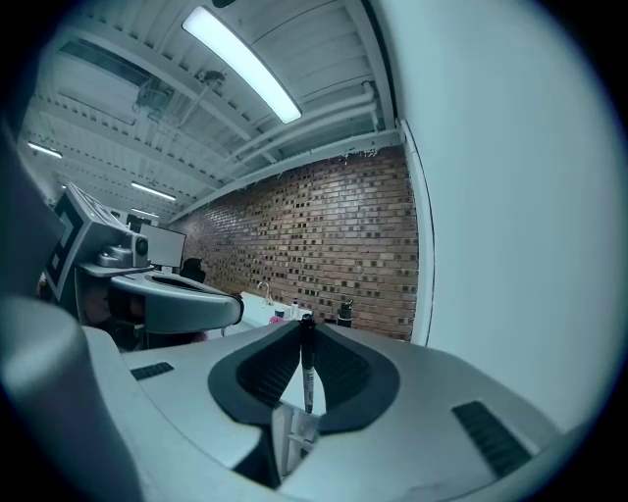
I want to know how far the spot at [256, 231] is from the camera. Report lengths in m. Return JSON.
Answer:
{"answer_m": 1.82}
how far is it the spot at [230, 193] to the spot at [351, 271]
Report lengths in m. Return JSON.
Answer:
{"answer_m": 2.50}
The spot at [230, 193] — depth? Report lengths in m. Return JSON.
Answer:
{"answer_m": 2.40}
How far into the scene is the spot at [438, 297], counting from the camera? Report lengths in m. Return JSON.
Answer:
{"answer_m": 0.51}
Is it the spot at [401, 205] or the spot at [217, 171] that's closer to the camera? Return JSON.
Answer:
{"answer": "spot at [401, 205]"}
Give me the range from the camera to the spot at [367, 160]. Report lengths in m. Return JSON.
Answer:
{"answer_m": 1.26}
camera to the spot at [351, 271] distance pls
Report lengths in m. Return JSON.
Answer:
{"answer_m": 1.18}
